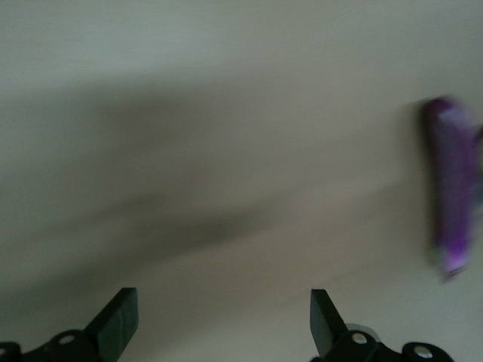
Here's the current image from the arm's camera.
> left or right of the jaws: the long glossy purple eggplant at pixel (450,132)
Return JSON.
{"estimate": "right"}
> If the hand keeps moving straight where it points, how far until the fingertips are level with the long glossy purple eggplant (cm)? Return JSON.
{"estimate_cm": 11.5}
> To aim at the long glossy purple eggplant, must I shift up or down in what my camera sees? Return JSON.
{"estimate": "up"}
